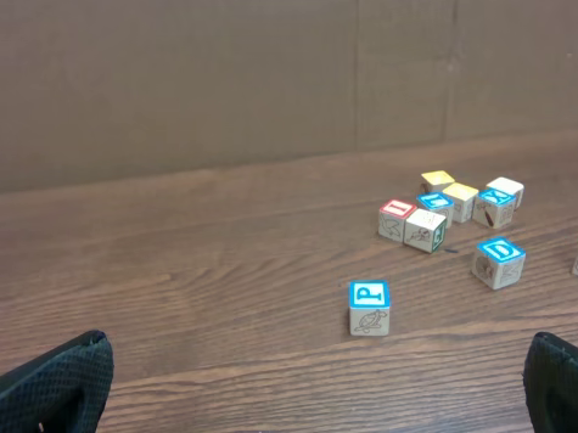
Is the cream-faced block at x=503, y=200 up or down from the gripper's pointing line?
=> down
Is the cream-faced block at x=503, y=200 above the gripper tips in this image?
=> yes
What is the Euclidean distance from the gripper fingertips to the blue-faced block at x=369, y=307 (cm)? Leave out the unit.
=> 20.6
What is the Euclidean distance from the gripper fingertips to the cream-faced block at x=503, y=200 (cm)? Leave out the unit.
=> 37.9
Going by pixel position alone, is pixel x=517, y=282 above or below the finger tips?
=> above
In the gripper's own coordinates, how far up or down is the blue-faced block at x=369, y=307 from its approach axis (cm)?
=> 11.9 down
